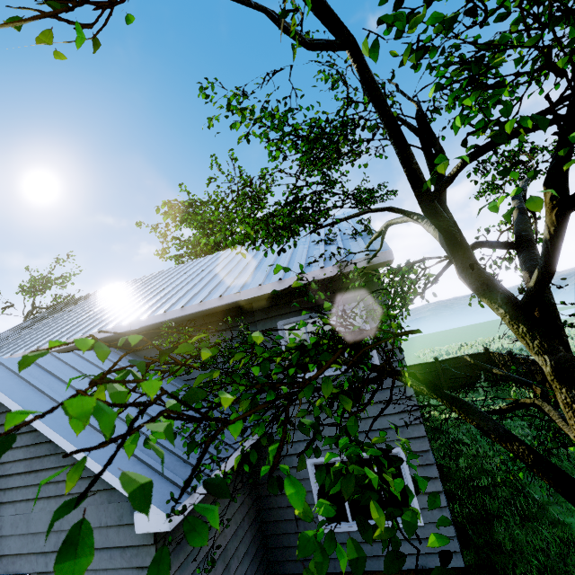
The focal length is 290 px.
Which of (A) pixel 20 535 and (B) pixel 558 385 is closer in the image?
(B) pixel 558 385

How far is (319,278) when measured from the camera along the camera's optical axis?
236 inches

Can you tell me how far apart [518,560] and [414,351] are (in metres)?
40.3

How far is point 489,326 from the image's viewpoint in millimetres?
55250

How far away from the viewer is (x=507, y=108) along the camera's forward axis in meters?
1.08

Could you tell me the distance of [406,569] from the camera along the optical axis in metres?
5.43

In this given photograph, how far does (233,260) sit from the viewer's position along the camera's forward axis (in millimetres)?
10062

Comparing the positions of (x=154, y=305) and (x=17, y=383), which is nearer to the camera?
(x=17, y=383)

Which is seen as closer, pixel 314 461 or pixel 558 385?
pixel 558 385

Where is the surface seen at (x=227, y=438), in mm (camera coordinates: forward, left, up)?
(5379, 1118, -2832)

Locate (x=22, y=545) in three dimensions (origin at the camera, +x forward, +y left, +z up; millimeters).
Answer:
(4156, 3838, -3734)

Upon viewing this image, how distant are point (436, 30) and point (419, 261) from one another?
2315mm

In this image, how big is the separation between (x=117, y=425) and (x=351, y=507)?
189 inches

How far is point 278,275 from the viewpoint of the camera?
260 inches

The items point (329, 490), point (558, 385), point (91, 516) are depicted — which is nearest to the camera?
point (329, 490)

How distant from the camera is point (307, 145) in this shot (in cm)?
298

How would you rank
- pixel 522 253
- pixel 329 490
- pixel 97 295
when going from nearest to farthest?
1. pixel 329 490
2. pixel 522 253
3. pixel 97 295

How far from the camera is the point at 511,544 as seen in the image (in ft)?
17.9

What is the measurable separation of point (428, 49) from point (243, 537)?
7306mm

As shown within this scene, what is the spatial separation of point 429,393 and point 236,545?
16.1 ft

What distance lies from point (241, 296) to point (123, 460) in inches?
138

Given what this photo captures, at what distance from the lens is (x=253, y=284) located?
6.57 m

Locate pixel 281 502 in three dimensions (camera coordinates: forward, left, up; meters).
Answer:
(6.17, 0.13, -4.62)
